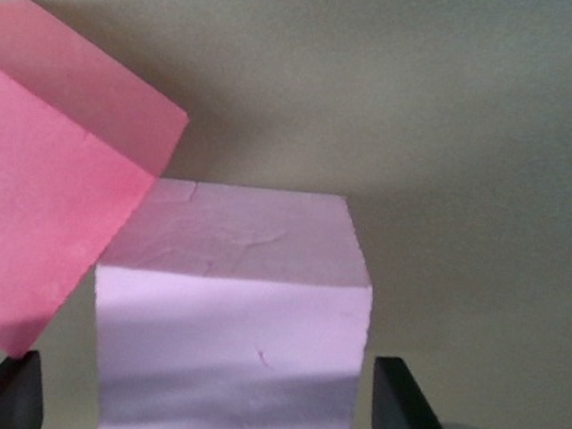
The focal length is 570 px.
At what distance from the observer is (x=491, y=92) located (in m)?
0.173

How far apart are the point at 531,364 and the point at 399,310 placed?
53 millimetres

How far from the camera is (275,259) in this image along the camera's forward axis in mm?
138

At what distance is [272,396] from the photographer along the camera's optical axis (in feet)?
0.454

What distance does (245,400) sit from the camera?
138mm

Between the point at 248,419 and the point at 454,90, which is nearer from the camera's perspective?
the point at 248,419

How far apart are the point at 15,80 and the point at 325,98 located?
9.3 centimetres

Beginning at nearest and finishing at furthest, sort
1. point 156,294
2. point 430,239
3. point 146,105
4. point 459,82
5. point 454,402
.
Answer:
point 156,294
point 146,105
point 459,82
point 430,239
point 454,402

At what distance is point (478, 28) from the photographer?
16.6 centimetres

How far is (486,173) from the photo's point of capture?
0.603 ft

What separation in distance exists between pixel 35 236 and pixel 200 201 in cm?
5.4

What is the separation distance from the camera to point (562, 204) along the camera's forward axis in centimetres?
18.9

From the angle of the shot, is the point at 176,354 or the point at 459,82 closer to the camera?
the point at 176,354

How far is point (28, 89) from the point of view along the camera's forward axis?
0.110 m

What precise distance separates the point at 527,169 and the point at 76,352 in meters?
0.168

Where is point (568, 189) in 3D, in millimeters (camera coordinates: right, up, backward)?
(90, 8, -187)

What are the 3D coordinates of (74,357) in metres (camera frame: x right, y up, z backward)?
(-0.078, -0.053, -0.207)

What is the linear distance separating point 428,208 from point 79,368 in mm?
138

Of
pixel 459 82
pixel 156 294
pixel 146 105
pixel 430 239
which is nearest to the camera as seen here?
pixel 156 294

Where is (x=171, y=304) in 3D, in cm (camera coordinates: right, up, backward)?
(-2.6, -2.0, -12.8)

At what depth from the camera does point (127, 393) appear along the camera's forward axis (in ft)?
0.450

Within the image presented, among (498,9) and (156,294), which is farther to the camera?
(498,9)

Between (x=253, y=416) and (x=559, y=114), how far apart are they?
0.416 feet
